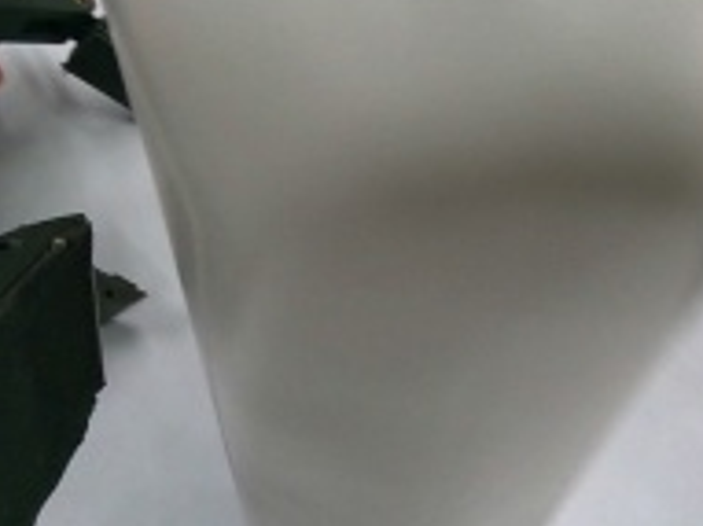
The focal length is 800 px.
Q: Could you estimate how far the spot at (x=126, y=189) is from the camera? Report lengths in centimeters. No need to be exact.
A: roughly 27 cm
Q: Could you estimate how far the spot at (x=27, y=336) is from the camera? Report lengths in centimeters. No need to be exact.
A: roughly 8 cm
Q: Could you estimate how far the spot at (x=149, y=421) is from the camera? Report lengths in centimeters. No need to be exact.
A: roughly 22 cm
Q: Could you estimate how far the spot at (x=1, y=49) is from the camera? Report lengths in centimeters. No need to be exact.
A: roughly 31 cm
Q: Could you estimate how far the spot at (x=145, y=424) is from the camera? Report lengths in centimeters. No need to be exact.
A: roughly 22 cm
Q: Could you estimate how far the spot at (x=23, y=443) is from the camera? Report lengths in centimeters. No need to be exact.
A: roughly 8 cm
